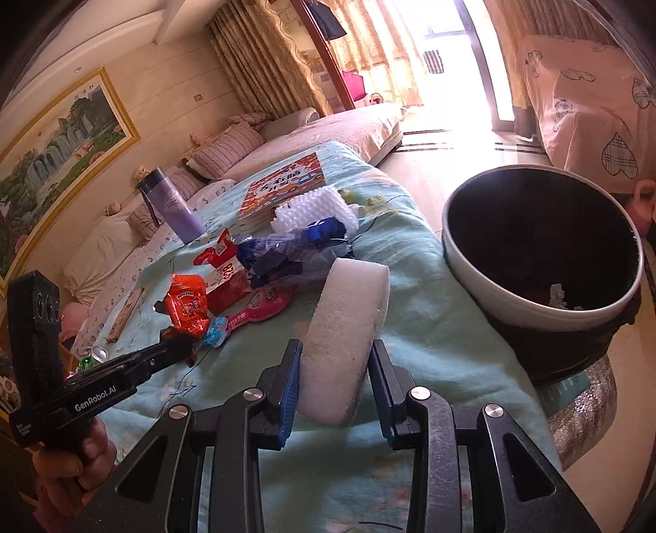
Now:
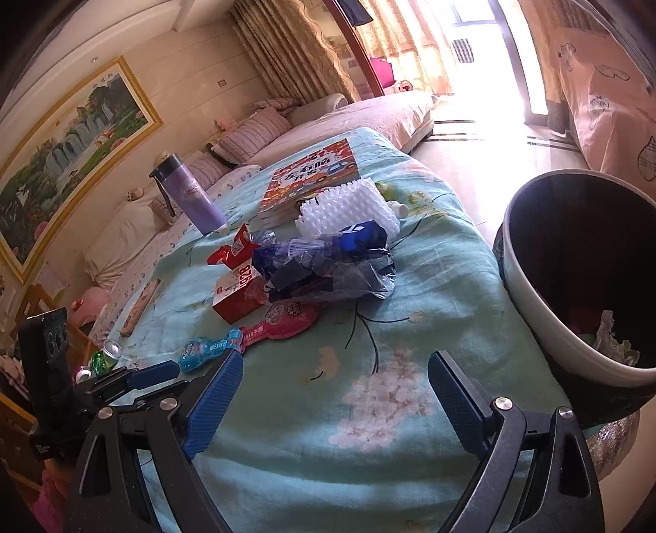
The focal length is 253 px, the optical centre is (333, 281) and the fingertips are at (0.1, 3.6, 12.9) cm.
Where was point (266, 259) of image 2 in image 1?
[248, 252]
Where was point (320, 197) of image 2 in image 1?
[291, 202]
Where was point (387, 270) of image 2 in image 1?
[347, 257]
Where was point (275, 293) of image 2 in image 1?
[256, 280]
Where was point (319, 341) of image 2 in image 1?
[293, 319]
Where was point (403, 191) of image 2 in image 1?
[363, 196]
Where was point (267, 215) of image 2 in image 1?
[245, 222]
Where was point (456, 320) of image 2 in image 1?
[405, 290]
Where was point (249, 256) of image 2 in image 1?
[232, 255]
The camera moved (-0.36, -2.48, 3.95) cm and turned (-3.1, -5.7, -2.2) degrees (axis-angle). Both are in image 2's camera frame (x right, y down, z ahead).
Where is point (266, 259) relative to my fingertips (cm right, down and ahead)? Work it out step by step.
Same point in image 1: (248, 252)
Lens distortion: small
With the camera's turn undone = (248, 252) rotated by (3.1, 5.7, 2.2) degrees = (276, 236)
Disparity in y = 236 - 259 = -23 px
Pixels from centre = 236 - 281 = -45 px
Depth = (focal length * move down - pixels from centre * move ahead) / disparity = (253 * (-2.48) - (-45) * 3.95) / (-23) = (-627.44 - (-177.75)) / (-23) = -449.69 / (-23) = 19.6 cm
Right of the camera = (x - centre x) * depth / focal length = (266 - 333) * 19.6 / 253 = -5.2 cm
Down from the camera = (y - centre y) * depth / focal length = (259 - 281) * 19.6 / 253 = -1.7 cm
Offset = (right, down, depth) - fingertips = (-5.2, -1.7, 19.6) - (0.1, 3.6, 12.9) = (-5.3, -5.3, 6.7) cm
Between the fingers? no
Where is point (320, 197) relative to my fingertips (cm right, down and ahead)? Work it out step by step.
Same point in image 1: (291, 202)
Lens distortion: too large to triangulate
Depth by eye ≈ 21.8 cm
Right of the camera ≈ -1.2 cm
Down from the camera ≈ -7.6 cm
Offset = (right, down, depth) - fingertips = (-1.2, -7.6, 21.8) - (0.1, 3.6, 12.9) = (-1.3, -11.2, 8.9) cm
Between the fingers? no
